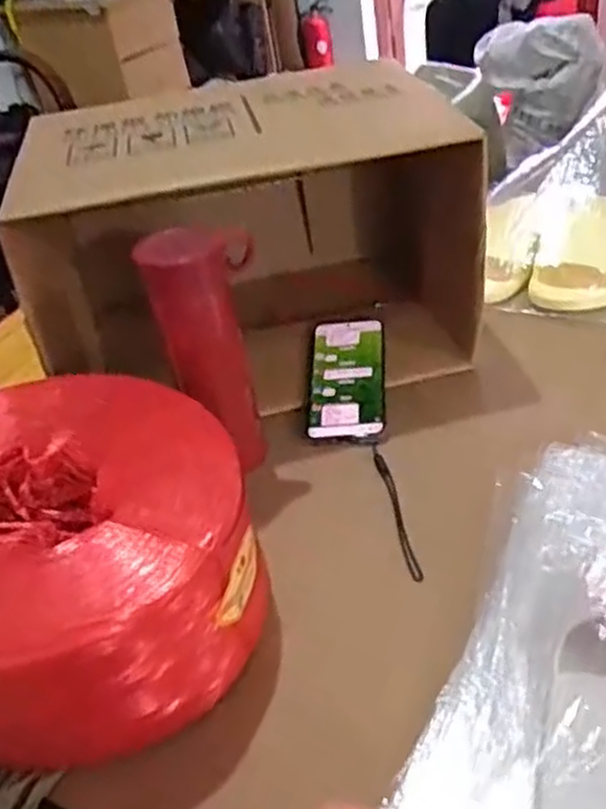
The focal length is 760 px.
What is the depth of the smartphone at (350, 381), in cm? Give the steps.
Edges: (345, 320), (345, 439)
True size across the view ≈ 12.0 cm
Size in pixels = 439 - 320 = 119 px
Depth = focal length · true size / size in pixels = 760 · 12.0 / 119 = 76.6 cm
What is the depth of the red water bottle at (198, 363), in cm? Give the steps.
Edges: (231, 229), (246, 471)
True size across the view ≈ 21.1 cm
Size in pixels = √((246 - 231)² + (471 - 229)²) = 242 px
Depth = focal length · true size / size in pixels = 760 · 21.1 / 242 = 66.3 cm
